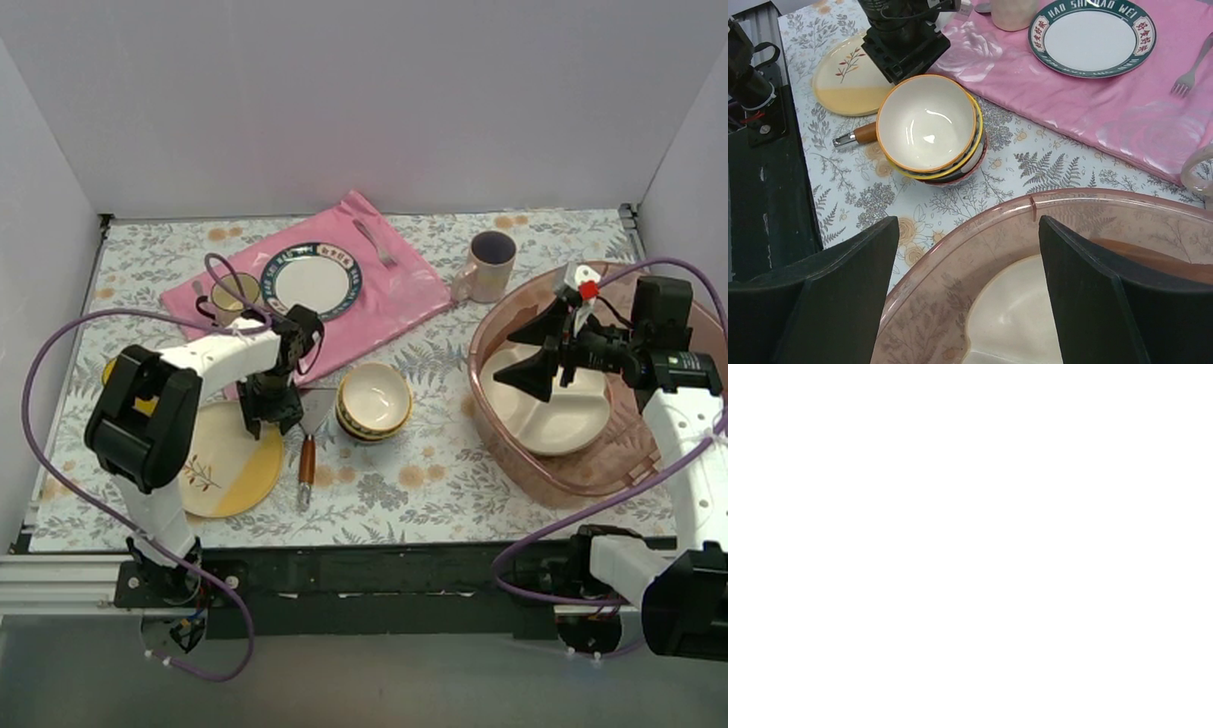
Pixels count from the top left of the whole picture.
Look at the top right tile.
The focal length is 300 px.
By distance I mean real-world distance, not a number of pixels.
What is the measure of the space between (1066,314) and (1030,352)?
218 millimetres

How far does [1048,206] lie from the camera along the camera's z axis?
228mm

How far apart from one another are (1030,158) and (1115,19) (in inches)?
12.08

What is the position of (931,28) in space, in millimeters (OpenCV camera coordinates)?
(-53, -212, 400)

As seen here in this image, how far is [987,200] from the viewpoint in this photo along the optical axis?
0.41 m

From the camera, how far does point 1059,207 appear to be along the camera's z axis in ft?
0.75

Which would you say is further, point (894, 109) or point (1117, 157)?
point (1117, 157)

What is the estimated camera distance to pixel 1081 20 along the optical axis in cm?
51.7

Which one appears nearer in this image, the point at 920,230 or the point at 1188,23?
the point at 920,230

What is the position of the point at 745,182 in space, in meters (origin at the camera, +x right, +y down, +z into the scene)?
(-0.363, -0.005, 0.475)

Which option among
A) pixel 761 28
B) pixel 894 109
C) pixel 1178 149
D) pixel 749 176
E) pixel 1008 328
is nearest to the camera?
pixel 1008 328

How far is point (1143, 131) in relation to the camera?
0.40m

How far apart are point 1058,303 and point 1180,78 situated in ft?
1.57

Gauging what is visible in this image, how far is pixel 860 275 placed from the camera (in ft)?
0.33

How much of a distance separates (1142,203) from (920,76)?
0.26m

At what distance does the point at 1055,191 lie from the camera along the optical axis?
0.23 meters

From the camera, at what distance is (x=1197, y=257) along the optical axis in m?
0.24

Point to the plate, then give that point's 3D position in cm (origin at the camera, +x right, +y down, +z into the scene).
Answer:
[1023, 319], at (5.4, 13.8, 30.3)
